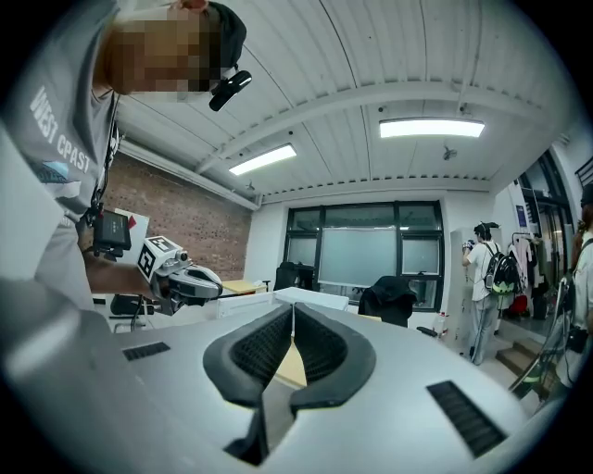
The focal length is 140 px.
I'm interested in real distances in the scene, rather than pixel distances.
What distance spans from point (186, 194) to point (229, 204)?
38.58 inches

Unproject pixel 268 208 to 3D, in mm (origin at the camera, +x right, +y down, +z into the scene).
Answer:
(-701, -686, 3444)

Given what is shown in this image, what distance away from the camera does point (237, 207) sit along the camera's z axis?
3.27 m

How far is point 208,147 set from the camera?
1755 mm

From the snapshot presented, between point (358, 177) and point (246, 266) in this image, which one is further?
point (246, 266)

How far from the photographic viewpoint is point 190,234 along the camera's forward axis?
239.4cm

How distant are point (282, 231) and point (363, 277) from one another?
6.409 ft

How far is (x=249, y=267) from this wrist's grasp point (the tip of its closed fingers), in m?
3.60

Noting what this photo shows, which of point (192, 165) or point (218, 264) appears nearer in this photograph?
point (192, 165)

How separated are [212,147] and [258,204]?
5.587 feet

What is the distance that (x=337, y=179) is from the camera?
94.54 inches

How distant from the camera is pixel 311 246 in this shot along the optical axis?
10.024 ft

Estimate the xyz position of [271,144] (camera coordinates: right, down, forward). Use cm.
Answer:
(-35.6, -129.4, 176.8)

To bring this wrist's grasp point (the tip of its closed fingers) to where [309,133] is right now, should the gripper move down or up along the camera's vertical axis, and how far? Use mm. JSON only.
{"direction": "up", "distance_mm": 1349}

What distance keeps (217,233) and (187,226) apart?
67.0 cm

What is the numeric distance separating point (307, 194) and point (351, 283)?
199.8cm

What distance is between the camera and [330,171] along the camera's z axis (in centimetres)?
222.9

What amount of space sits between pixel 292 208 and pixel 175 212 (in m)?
2.52

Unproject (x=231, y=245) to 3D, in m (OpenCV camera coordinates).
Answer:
(-1.561, 0.234, 3.190)

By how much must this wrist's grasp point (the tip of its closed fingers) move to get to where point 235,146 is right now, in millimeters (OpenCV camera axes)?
(-790, -1235, 1481)

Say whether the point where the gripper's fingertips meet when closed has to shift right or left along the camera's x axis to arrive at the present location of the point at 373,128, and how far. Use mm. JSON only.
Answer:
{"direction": "right", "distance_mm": 917}

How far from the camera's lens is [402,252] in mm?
2167

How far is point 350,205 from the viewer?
2.80 meters

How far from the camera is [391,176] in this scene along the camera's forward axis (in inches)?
80.53

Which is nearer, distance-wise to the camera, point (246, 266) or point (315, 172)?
point (315, 172)
